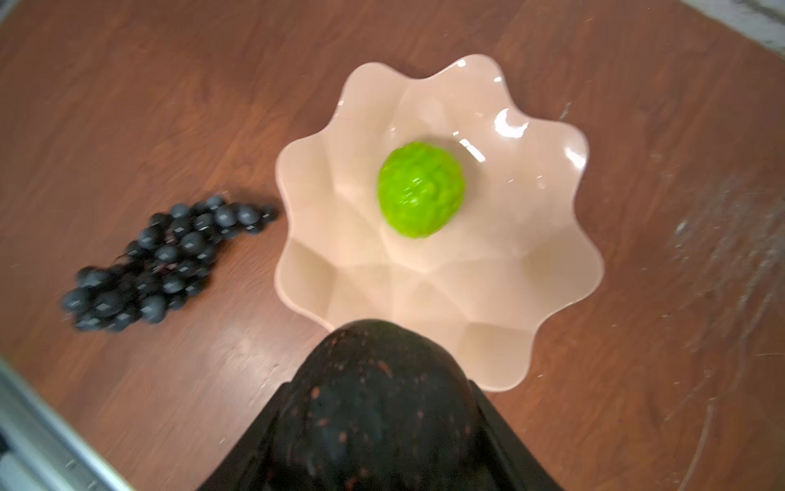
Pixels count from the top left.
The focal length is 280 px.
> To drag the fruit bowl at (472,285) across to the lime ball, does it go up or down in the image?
Up
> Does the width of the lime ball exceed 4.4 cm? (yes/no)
Yes
